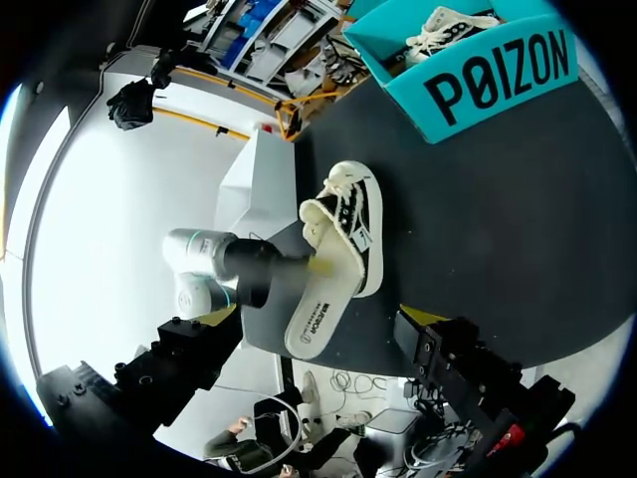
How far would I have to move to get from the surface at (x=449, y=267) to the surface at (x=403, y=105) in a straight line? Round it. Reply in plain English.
My estimate is 0.23 m.
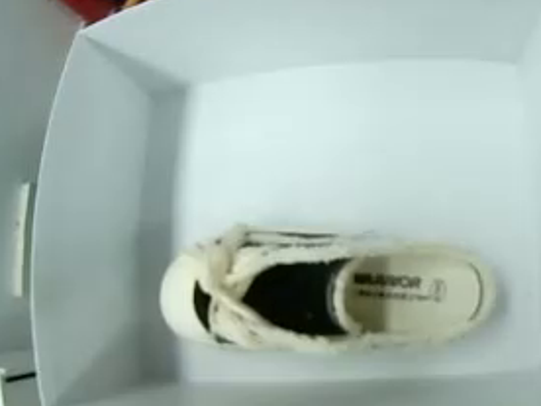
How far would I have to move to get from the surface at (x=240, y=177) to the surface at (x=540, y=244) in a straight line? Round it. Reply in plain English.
My estimate is 0.27 m.
